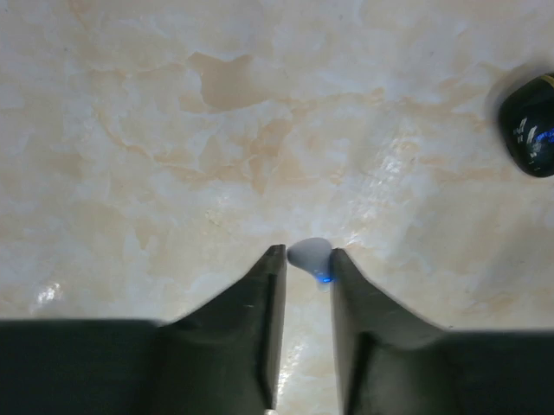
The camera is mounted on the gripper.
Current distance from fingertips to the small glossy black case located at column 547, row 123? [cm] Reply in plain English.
The small glossy black case located at column 547, row 123 is located 14.6 centimeters from the end effector's fingertips.
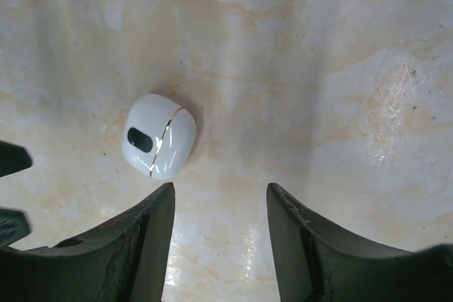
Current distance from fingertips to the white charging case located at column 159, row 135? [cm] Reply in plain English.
The white charging case located at column 159, row 135 is located 5.1 centimeters from the end effector's fingertips.
